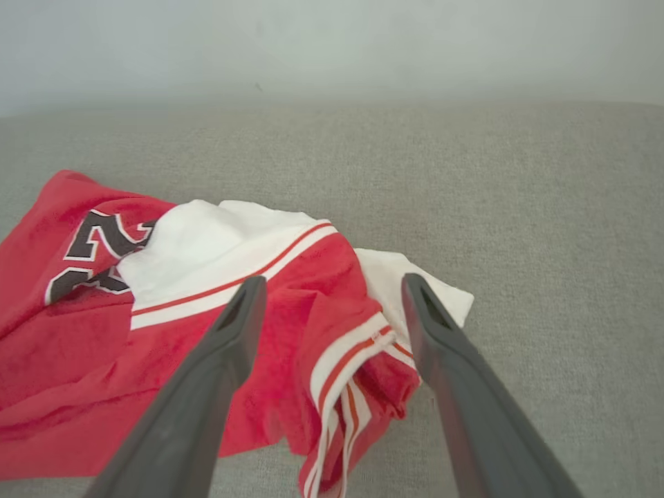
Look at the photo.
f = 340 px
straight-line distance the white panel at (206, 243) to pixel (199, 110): 0.217 m
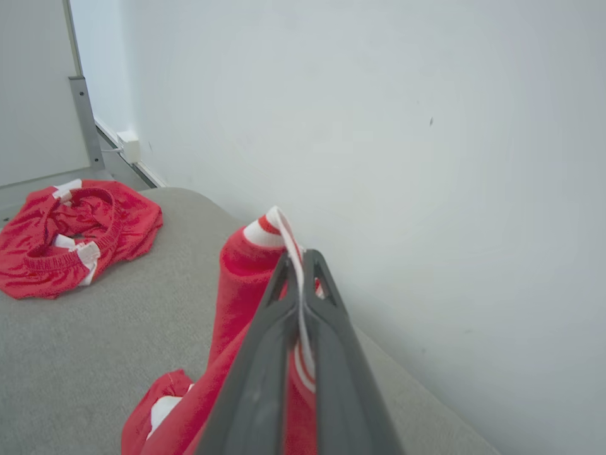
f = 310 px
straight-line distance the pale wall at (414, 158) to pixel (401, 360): 0.346 m
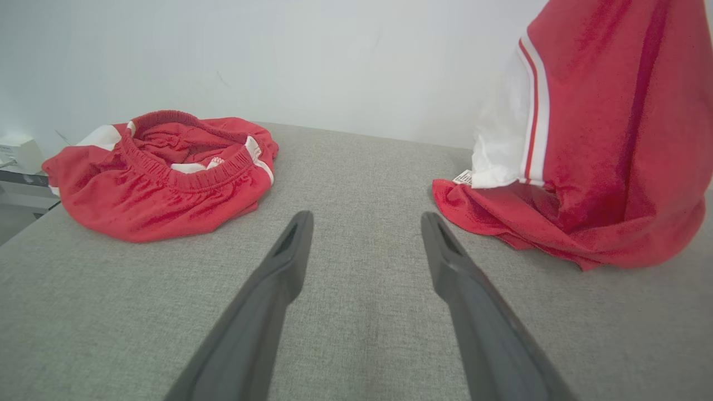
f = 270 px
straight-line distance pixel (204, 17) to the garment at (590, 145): 0.630 m
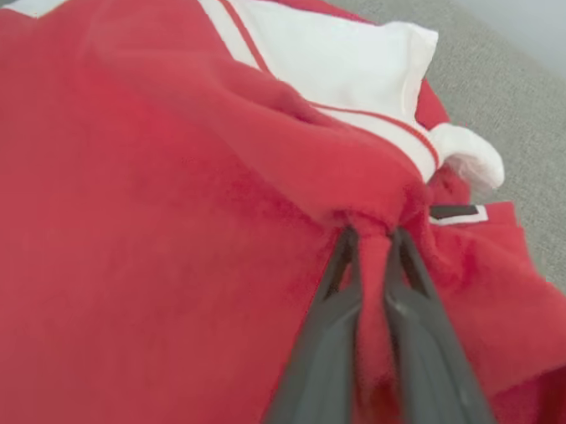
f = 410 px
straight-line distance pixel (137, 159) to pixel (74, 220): 0.029 m
